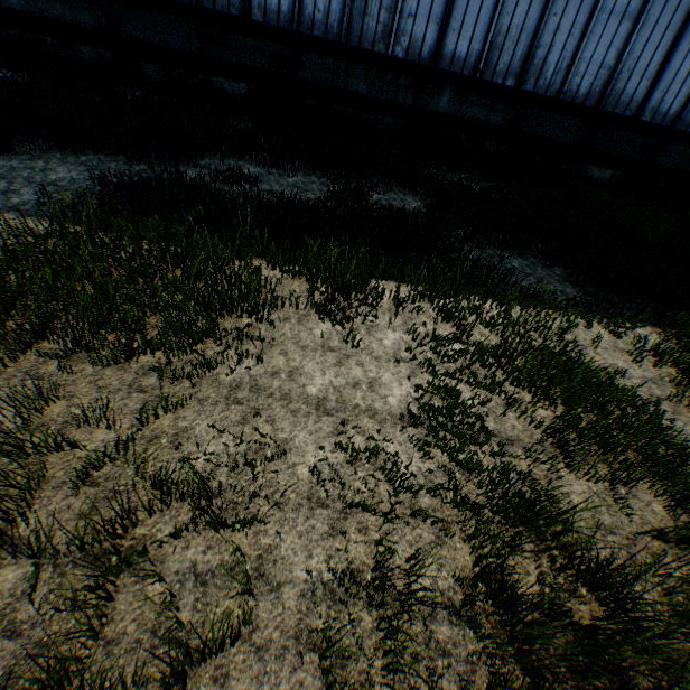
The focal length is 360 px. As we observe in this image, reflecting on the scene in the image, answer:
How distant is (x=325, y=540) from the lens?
3150 millimetres

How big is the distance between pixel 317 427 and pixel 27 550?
2444 mm

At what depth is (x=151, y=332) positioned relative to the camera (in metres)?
4.39

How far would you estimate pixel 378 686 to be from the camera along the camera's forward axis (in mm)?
2562

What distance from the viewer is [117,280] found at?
4.64 m

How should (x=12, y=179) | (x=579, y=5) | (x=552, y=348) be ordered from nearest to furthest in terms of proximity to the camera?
(x=552, y=348)
(x=12, y=179)
(x=579, y=5)

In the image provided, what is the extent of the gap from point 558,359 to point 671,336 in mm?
3106

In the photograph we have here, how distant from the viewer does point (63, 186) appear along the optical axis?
630 centimetres

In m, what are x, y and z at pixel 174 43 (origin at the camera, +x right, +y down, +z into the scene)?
(-5.20, -9.21, 10.83)

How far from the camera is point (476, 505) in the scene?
3.50m

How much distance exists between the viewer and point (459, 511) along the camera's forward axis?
11.5ft

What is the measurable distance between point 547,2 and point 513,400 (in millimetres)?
12845

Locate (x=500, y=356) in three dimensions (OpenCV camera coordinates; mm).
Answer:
(2270, 169, 5232)

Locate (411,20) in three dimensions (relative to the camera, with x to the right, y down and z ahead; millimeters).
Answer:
(1991, -9659, 10540)

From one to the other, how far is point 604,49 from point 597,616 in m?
15.2

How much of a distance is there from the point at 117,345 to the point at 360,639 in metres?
3.81

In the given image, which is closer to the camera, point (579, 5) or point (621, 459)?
point (621, 459)

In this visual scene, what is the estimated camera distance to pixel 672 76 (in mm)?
11427

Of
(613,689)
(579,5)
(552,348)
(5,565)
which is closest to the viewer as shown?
(5,565)

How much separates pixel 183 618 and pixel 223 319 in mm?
3196

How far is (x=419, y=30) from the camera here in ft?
35.0

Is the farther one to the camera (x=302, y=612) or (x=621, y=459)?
(x=621, y=459)

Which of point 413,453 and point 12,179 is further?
point 12,179
